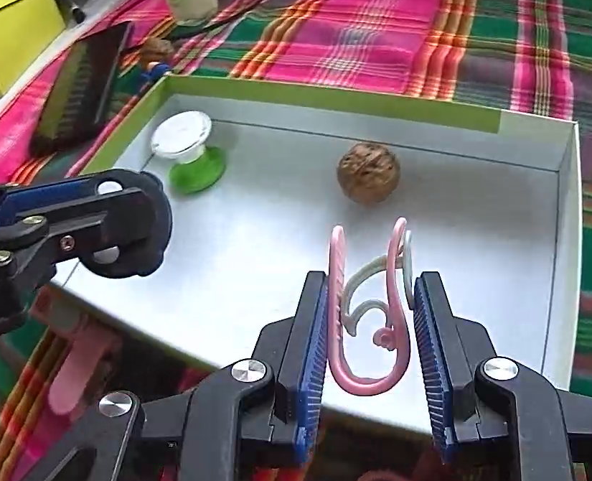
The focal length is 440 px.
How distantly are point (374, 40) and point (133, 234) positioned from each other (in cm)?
22.5

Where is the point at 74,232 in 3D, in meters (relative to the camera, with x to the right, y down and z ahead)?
(-0.072, 0.000, 0.130)

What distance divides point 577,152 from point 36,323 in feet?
0.950

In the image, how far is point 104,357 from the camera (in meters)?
0.176

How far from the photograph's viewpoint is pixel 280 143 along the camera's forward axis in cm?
24.8

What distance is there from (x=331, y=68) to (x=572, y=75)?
0.165m

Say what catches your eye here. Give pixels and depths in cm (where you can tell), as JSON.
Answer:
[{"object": "black phone", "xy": [85, 92], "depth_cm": 32.4}, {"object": "walnut", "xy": [368, 173], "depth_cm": 19.6}, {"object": "pink-and-white clip", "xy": [372, 326]}, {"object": "green-and-white spool", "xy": [189, 153], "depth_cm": 22.6}]

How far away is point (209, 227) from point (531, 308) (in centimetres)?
15.8

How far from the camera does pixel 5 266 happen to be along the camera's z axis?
0.307ft

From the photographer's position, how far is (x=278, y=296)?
19.7cm

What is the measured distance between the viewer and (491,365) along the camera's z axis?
0.254ft

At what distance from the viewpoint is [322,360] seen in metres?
0.101

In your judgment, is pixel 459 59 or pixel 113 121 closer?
pixel 459 59

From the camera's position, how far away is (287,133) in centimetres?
25.1

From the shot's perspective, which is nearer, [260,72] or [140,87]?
[260,72]

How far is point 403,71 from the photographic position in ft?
0.868

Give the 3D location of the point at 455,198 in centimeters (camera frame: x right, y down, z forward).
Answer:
(7.6, -1.9, 20.1)
